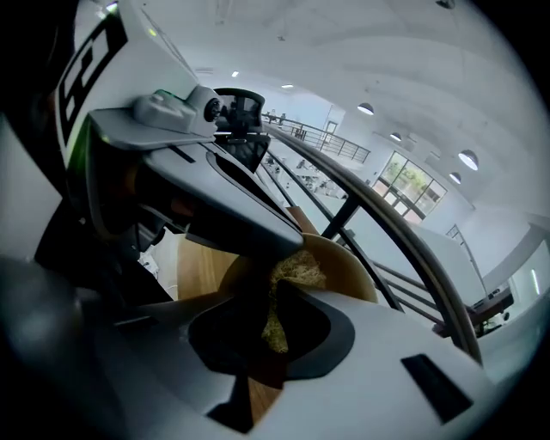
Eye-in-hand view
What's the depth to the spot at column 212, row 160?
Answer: Its depth is about 7.4 centimetres.
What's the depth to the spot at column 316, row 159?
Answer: Its depth is about 64.4 centimetres.
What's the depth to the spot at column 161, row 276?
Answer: Its depth is about 97.2 centimetres.
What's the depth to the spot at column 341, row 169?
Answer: Its depth is about 53.4 centimetres.
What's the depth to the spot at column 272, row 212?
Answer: Its depth is about 8.5 centimetres.
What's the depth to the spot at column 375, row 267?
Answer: Its depth is about 45.3 centimetres.
